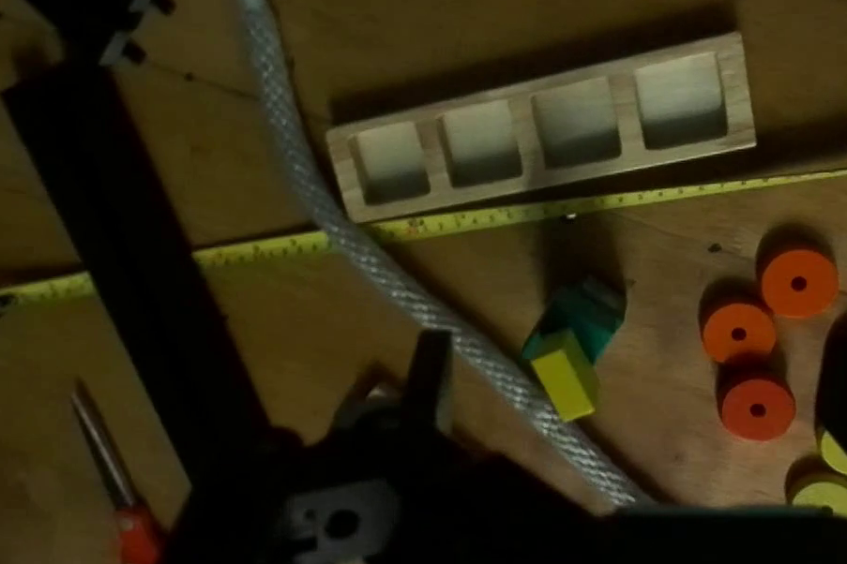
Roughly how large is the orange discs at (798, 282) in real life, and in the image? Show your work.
Actual span: about 3.6 cm
Opposite edges: (798, 246), (798, 318)
Apparent span = 318 - 246 = 72 px
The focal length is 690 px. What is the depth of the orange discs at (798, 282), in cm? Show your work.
Distance from the camera = focal length * actual span / apparent span = 690 * 3.6 / 72 = 34.5 cm
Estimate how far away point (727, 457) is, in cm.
38.1
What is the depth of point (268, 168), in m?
0.396
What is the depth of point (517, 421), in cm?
40.2
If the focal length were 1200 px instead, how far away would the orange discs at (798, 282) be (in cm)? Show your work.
Distance from the camera = focal length * actual span / apparent span = 1200 * 3.6 / 72 = 60.0 cm
